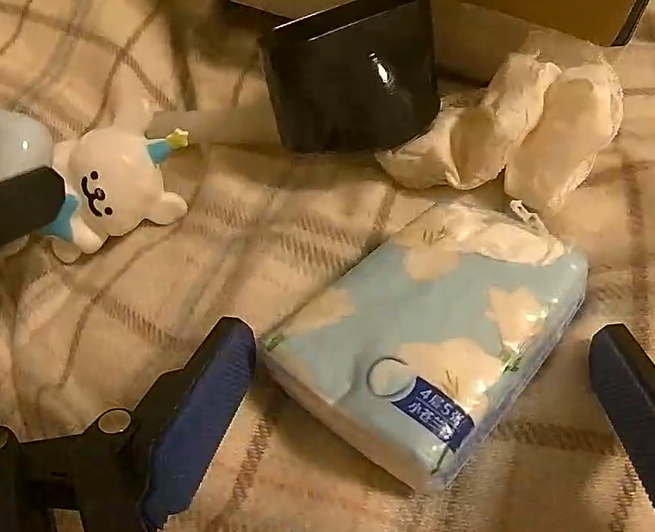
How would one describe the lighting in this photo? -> Warm, dim and uneven
Estimate how far from the lens the surface at (x=285, y=501) is. Roughly is fine. -> Approximately 103 mm.
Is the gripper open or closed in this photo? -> Open
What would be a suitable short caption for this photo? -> Gripper approaching a floral tissue pack
